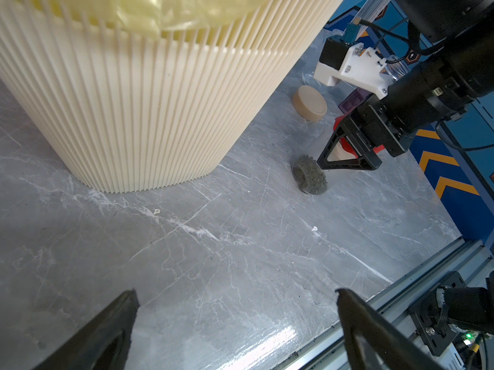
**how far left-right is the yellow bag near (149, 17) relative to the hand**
1.5 in left.

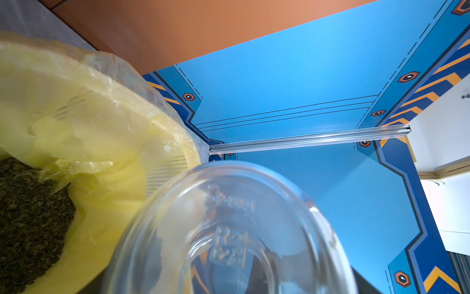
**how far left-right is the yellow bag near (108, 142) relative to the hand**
6.1 in left.

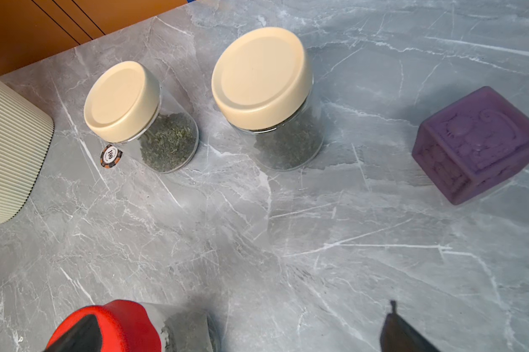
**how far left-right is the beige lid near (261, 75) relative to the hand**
0.6 in right.

